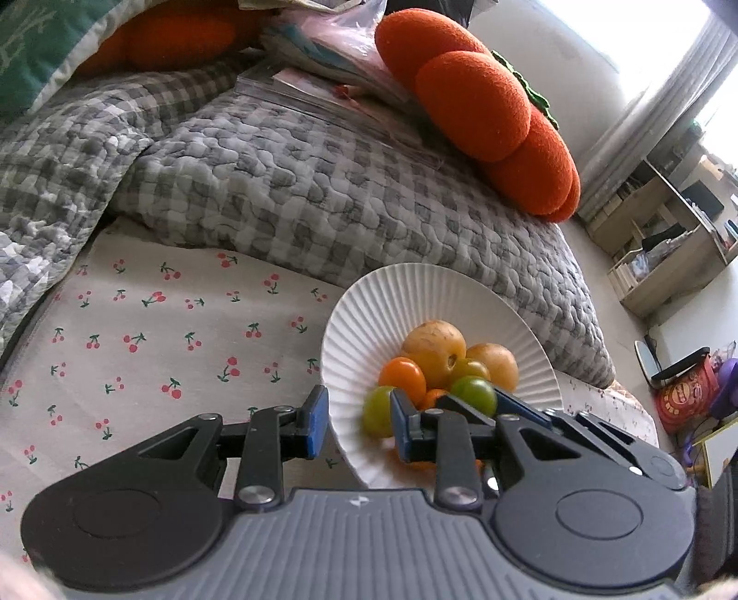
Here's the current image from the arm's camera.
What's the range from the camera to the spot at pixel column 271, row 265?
I'd say 26.8 centimeters.
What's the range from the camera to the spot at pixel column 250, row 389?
I'd say 21.3 centimeters.
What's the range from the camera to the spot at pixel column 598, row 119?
I'd say 153.5 centimeters.
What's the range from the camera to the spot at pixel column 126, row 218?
I'd say 23.3 centimeters.
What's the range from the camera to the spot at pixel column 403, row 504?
I'd say 5.8 centimeters.
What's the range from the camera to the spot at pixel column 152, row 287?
I'd say 22.0 centimeters.
